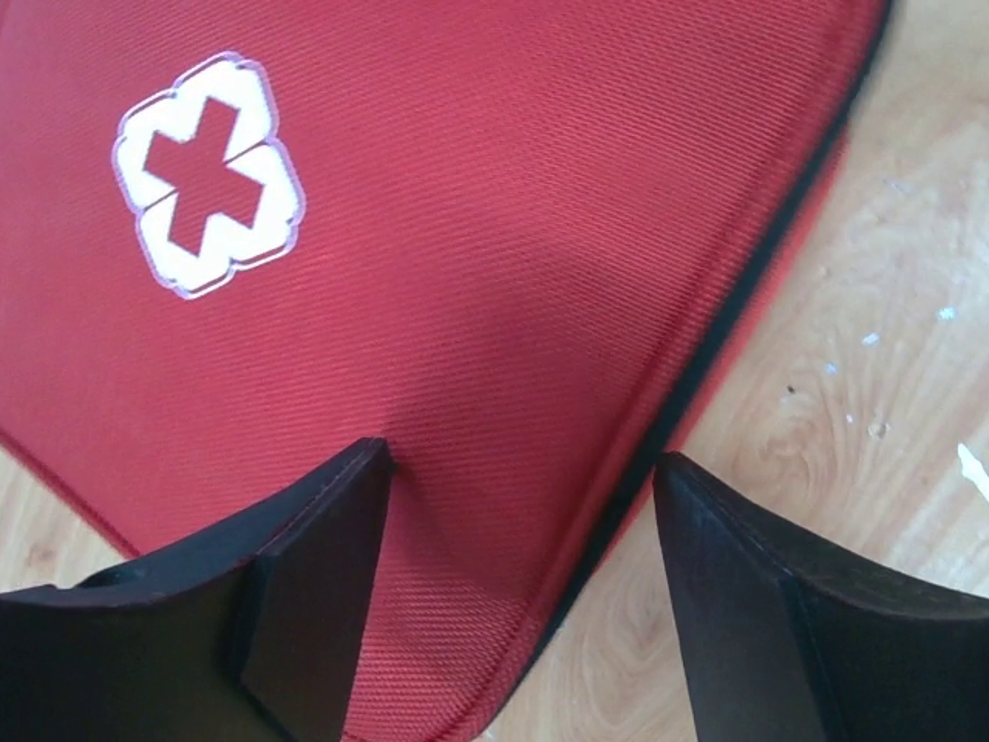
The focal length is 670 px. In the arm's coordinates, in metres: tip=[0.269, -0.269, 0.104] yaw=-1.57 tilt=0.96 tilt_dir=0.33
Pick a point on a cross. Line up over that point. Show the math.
Cross: pixel (218, 192)
Where the gripper would land: (520, 460)
Offset right in the picture: about -0.080 m
Offset up in the picture: about 0.064 m
Picture right, in the arm's axes = (cos(yaw), sin(yaw)) = (cos(-1.57), sin(-1.57)) = (0.001, -1.000)
Picture up, in the arm's axes = (-sin(yaw), cos(yaw)) = (1.000, 0.001)
Move = offset right * picture right + offset up * picture up = -0.080 * (0.001, -1.000) + 0.064 * (1.000, 0.001) = (0.064, 0.080) m
Goal = tip + move = (0.269, -0.269) + (0.064, 0.080) = (0.333, -0.189) m
Length of the move = sqrt(0.064^2 + 0.080^2) = 0.102 m
Lined up before moving (within 0.02 m)? 0.102 >= 0.02, so no
